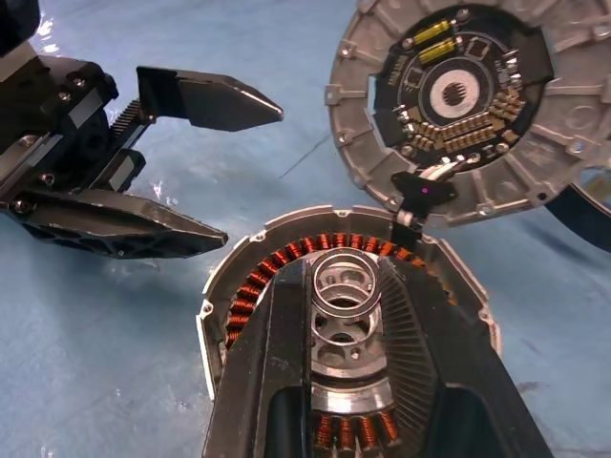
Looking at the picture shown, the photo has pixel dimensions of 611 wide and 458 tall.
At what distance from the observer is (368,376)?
0.338 feet

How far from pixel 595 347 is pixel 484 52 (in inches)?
4.81

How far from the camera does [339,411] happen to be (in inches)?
3.89

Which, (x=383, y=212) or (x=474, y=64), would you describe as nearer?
(x=474, y=64)

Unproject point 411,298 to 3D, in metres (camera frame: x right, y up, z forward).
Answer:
(0.023, -0.014, 0.077)

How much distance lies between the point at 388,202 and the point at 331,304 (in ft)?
0.19

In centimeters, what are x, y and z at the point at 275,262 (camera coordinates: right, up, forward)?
(-1.0, -1.3, 14.5)

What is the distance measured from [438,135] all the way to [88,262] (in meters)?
0.17

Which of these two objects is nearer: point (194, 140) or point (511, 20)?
point (511, 20)

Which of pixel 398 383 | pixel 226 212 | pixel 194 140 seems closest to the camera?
pixel 398 383

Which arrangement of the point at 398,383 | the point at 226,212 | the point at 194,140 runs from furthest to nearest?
1. the point at 194,140
2. the point at 226,212
3. the point at 398,383

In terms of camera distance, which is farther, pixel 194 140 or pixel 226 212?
pixel 194 140

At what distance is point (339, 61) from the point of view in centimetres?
13.9

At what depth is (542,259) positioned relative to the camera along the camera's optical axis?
0.18m

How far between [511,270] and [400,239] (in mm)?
67

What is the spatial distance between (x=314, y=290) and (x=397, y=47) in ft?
0.30

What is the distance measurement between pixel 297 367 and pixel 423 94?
0.11 meters

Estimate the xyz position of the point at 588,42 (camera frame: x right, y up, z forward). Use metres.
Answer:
(0.080, 0.053, 0.105)

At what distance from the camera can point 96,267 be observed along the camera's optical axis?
184 mm

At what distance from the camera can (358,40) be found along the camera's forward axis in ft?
0.44

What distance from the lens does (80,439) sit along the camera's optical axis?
0.13 meters

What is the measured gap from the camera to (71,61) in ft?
0.49

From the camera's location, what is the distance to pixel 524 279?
17.1 cm
